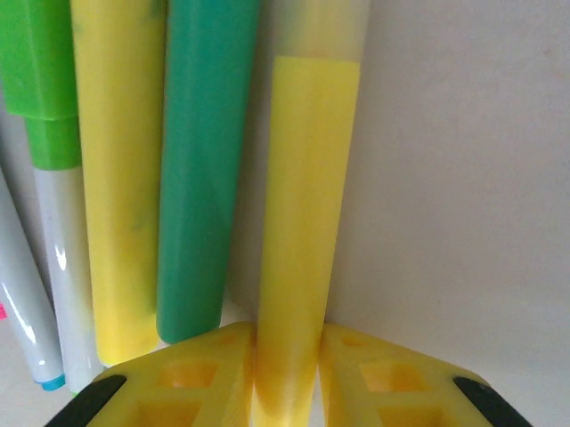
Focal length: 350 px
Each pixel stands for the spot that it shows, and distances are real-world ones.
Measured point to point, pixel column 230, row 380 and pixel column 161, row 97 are 54 mm apart.
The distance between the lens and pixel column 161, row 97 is 65 mm.
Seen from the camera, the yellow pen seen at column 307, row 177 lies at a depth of 64 mm.
